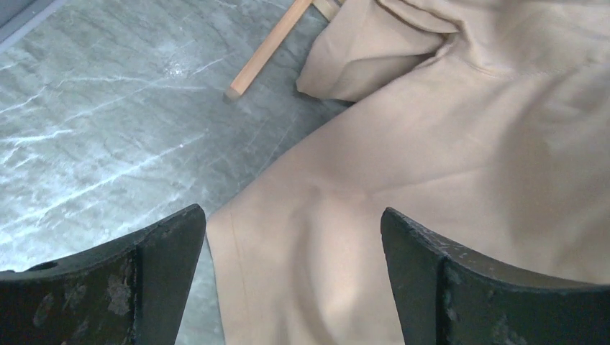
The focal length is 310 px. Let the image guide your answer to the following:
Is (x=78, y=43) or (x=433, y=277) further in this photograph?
(x=78, y=43)

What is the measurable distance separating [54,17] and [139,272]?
23.1 centimetres

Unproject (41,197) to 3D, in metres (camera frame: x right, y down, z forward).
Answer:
(-0.185, 0.016, 0.216)

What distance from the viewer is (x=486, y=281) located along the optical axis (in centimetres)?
6.3

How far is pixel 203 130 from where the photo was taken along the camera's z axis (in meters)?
0.265

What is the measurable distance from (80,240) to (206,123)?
129mm

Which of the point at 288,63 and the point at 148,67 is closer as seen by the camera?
the point at 148,67

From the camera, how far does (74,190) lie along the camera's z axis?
22.4 cm

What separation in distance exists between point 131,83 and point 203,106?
5.6 centimetres

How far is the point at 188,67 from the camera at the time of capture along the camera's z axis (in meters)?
0.259

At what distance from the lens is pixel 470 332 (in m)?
0.069

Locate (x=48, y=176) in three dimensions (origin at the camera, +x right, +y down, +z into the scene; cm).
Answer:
(-18.1, 0.1, 21.8)

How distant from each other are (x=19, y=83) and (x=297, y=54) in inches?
8.56

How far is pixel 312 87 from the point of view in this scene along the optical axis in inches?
11.54

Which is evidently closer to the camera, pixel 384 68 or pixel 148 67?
pixel 148 67

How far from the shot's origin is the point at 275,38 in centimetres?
26.7

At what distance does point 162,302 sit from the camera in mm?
105
